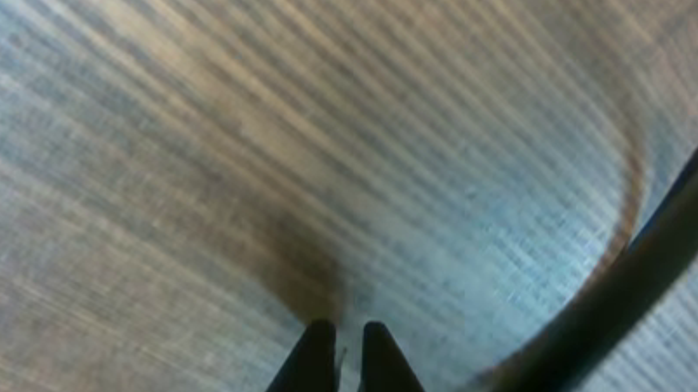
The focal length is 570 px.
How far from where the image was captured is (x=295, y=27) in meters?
0.084

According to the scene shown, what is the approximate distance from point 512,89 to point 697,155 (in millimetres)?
44

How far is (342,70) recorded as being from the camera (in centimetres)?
8.8

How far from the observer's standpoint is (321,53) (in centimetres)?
8.6

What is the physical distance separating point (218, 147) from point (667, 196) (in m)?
0.087

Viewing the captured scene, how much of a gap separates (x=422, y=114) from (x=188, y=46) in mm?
39

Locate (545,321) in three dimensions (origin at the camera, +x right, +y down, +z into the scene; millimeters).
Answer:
(40, 26, 118)

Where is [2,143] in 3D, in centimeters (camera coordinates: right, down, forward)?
(-5.1, -0.8, 8.2)

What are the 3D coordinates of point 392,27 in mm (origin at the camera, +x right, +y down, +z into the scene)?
(7, -26, 87)

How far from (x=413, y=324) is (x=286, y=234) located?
0.033m

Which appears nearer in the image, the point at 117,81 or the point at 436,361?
the point at 117,81

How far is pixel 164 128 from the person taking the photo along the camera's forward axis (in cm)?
8.6

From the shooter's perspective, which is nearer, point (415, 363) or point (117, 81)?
point (117, 81)

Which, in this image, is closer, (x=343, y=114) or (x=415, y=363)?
(x=343, y=114)

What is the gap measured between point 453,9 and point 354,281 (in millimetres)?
50

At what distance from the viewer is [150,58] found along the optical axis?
8.1cm

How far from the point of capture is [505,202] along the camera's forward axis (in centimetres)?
10.4

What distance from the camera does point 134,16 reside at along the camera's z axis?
7.9 centimetres

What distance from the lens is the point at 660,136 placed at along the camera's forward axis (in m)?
0.105

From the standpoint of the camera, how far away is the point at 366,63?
88mm
